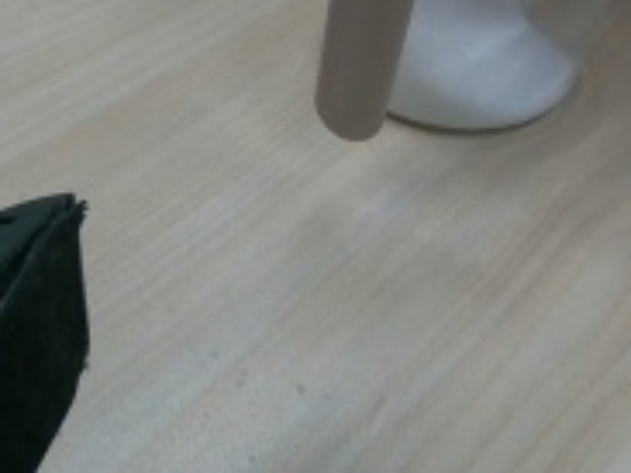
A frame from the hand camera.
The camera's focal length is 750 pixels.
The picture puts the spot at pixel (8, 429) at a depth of 8 centimeters.
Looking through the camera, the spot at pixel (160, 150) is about 20 centimeters away.
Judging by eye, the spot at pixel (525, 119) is 21 centimeters from the camera.
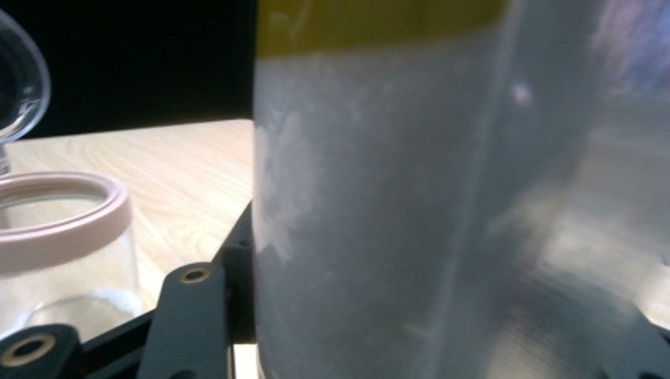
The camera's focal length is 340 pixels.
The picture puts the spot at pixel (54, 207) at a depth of 19 centimeters.
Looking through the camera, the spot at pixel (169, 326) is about 6 centimeters away.
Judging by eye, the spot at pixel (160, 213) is 35 centimeters from the camera.
